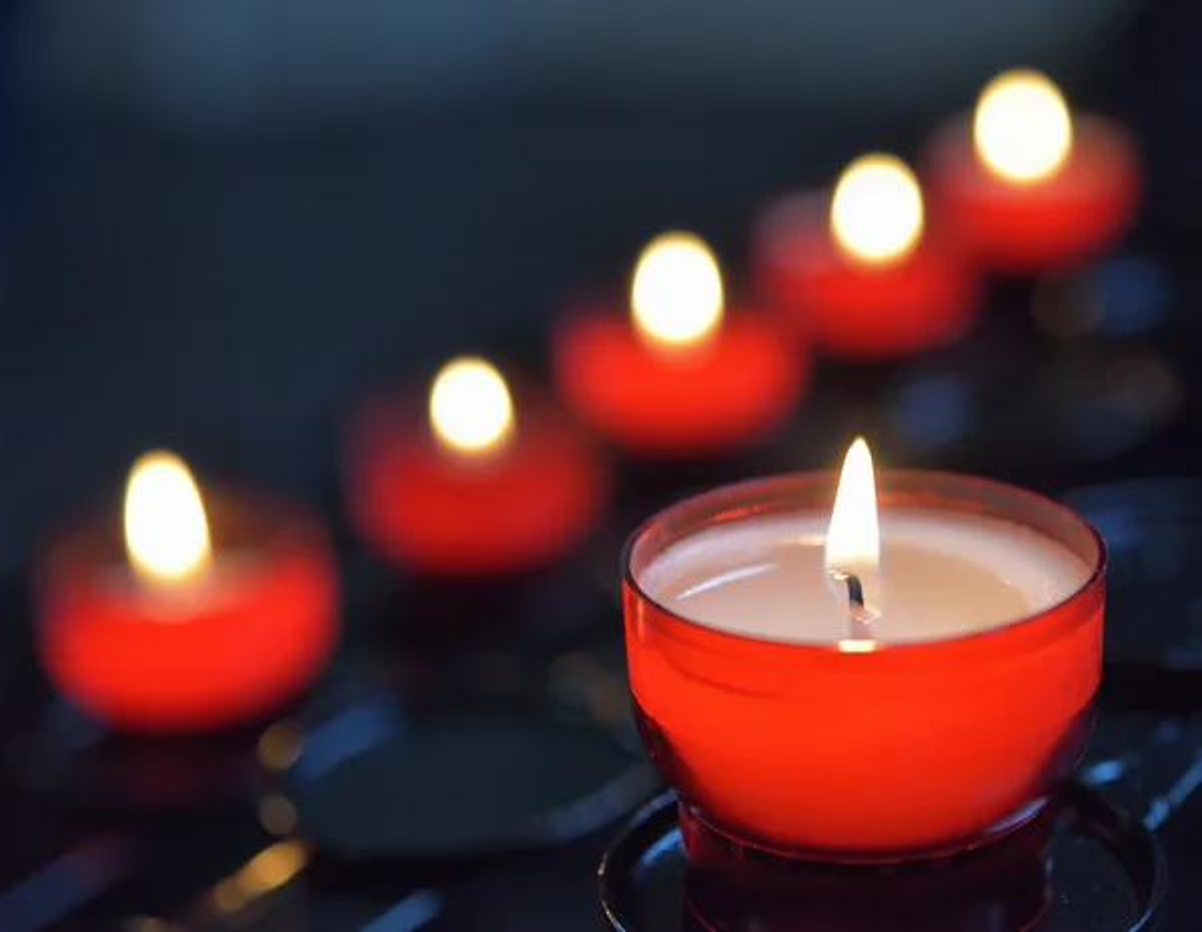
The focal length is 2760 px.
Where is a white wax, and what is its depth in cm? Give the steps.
Pixel: (904, 586)
Endpoints: (640, 582), (1088, 574)
Span in the image = √((1088 − 640)² + (582 − 574)²) = 448 px
Physical span ≈ 5.7 cm
Distance from the camera = focal length × physical span / span in the image = 2760 × 5.7 / 448 = 35.1 cm
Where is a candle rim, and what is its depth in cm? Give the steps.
Pixel: (886, 490)
Endpoints: (626, 546), (1106, 550)
Span in the image = √((1106 − 626)² + (550 − 546)²) = 480 px
Physical span ≈ 6.4 cm
Distance from the camera = focal length × physical span / span in the image = 2760 × 6.4 / 480 = 36.8 cm
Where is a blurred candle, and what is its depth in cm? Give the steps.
Pixel: (187, 606)
Endpoints: (39, 626), (335, 586)
Span in the image = √((335 − 39)² + (626 − 586)²) = 299 px
Physical span ≈ 5.5 cm
Distance from the camera = focal length × physical span / span in the image = 2760 × 5.5 / 299 = 50.8 cm
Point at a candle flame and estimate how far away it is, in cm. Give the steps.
Pixel: (854, 518)
Endpoints: (852, 574), (860, 437)
Span in the image = √((860 − 852)² + (574 − 437)²) = 137 px
Physical span ≈ 1.7 cm
Distance from the camera = focal length × physical span / span in the image = 2760 × 1.7 / 137 = 34.2 cm
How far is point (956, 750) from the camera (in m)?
0.327
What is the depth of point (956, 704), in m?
0.324
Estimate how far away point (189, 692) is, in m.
0.500
